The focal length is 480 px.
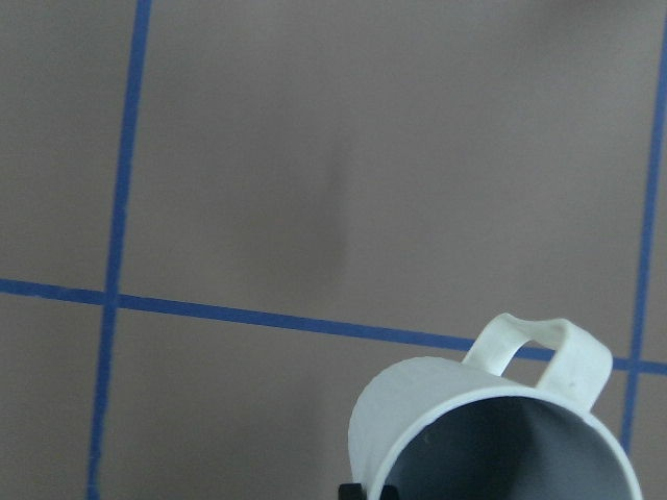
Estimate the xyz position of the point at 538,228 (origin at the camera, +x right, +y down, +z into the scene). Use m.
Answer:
(0.156, -0.019, 0.371)

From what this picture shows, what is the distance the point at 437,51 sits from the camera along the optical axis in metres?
0.36

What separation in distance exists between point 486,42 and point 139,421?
0.38 m

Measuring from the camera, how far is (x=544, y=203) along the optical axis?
37.1cm

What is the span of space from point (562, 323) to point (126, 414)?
1.011 feet

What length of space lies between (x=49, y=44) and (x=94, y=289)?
17.4 centimetres

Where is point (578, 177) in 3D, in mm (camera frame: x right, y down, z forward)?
(189, -58, 373)

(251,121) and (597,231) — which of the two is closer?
(251,121)

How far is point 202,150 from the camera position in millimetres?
348

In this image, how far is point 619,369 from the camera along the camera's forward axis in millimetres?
380

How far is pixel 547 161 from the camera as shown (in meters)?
0.37

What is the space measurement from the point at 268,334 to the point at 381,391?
187mm

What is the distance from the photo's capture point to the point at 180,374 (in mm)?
353

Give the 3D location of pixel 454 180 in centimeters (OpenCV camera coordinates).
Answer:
(9.1, -5.4, 36.5)

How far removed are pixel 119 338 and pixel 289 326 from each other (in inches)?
4.79

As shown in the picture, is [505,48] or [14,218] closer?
[14,218]

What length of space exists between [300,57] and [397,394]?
268 millimetres

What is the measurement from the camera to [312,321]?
0.36 m

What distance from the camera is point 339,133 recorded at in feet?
1.17

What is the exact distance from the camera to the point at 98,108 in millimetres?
341
